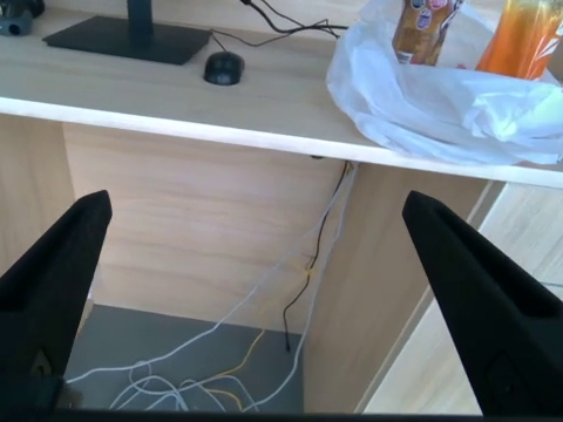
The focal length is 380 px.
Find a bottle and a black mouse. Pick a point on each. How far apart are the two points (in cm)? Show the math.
Bottle: at (535, 19), depth ≈ 37.0 cm
Black mouse: at (225, 63), depth ≈ 47.0 cm
Gap in the image plane ≈ 30.6 cm
Depth gap = 47.0 - 37.0 = 10.0 cm
Total distance = √(gap in the image plane² + depth gap²) = √(30.6² + 10.0²) = 32.2 cm
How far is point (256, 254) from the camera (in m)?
1.026
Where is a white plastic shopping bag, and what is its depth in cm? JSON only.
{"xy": [449, 113], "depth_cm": 32.9}
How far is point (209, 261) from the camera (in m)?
1.061
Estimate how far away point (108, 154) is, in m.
0.891
